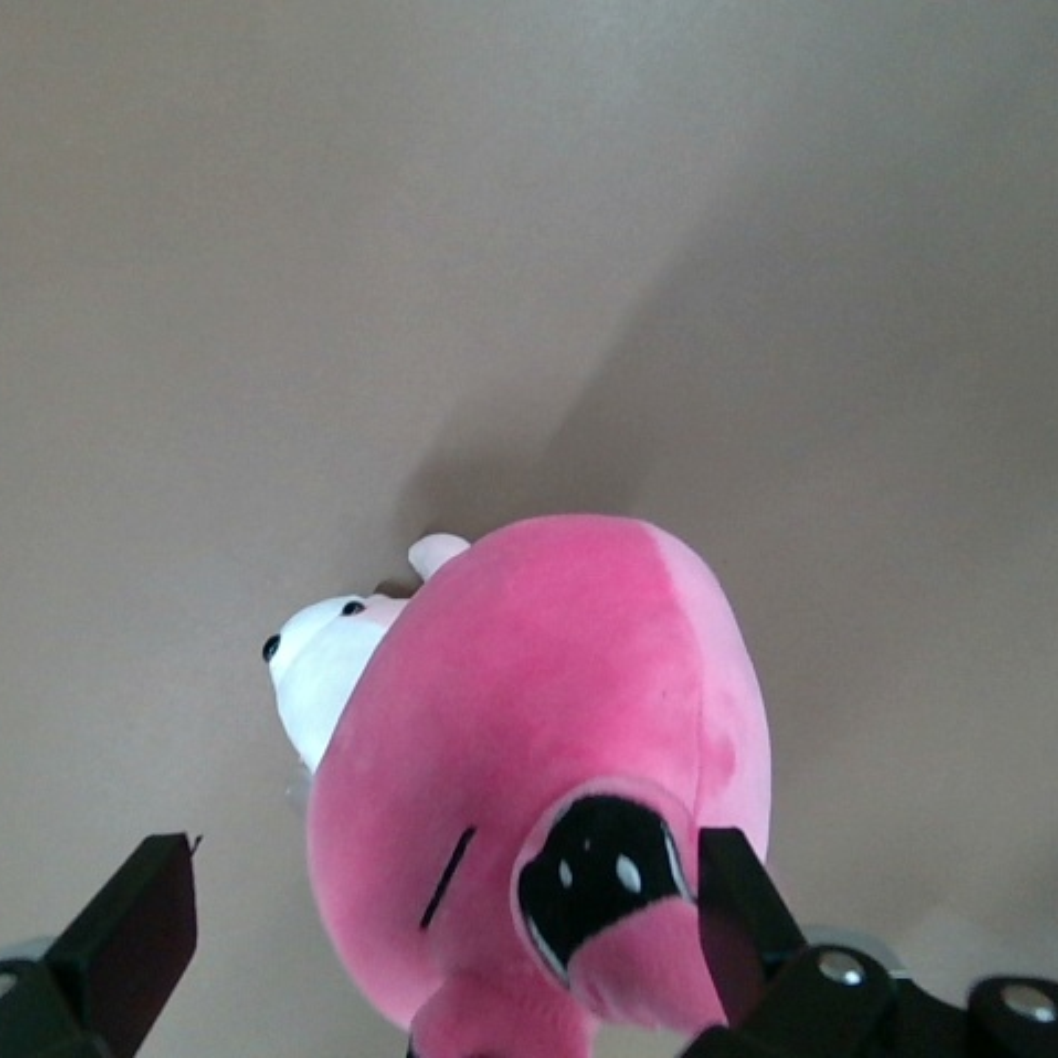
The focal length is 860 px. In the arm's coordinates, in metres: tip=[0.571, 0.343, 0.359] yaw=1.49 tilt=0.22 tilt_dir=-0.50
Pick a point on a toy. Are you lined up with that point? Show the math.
Toy: at (548, 721)
Going straight down, the gripper lands at: (481, 675)
Gap right in the picture ≈ 0.019 m
Gap up in the picture ≈ -0.006 m
Picture right, in the arm's axes = (cos(yaw), sin(yaw)) = (cos(1.49), sin(1.49)) = (0.081, 0.997)
Picture up, in the arm's axes = (-sin(yaw), cos(yaw)) = (-0.997, 0.081)
Move = gap right · picture right + gap up · picture up = 0.019 · (0.081, 0.997) + (-0.006) · (-0.997, 0.081) = (0.008, 0.018) m
Target = tip + move = (0.571, 0.343) + (0.008, 0.018) = (0.579, 0.361) m
Length of the move = √(0.008² + 0.018²) = 0.01970 m
Lined up (within 0.02 m)? 0.01970 < 0.02, so yes
